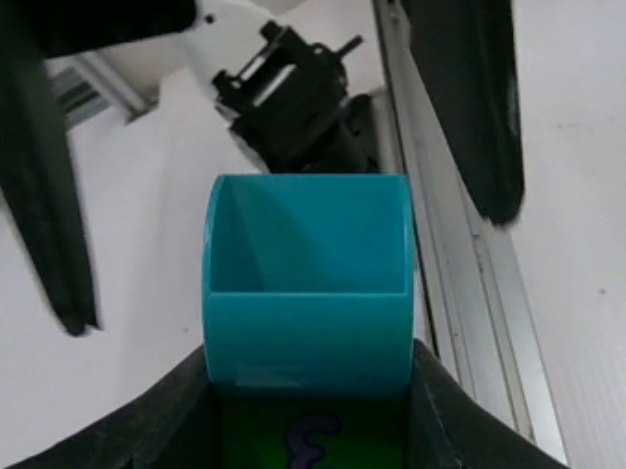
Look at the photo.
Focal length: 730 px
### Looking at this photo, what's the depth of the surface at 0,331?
0.742 meters

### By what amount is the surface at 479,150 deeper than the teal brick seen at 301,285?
0.025 meters

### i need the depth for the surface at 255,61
0.478 meters

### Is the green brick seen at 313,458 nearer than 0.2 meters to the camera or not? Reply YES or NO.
YES

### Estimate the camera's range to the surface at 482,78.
0.136 meters

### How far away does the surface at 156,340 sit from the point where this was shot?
0.611 meters

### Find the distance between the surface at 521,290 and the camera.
0.458 meters

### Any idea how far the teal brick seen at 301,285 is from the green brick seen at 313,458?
0.029 meters

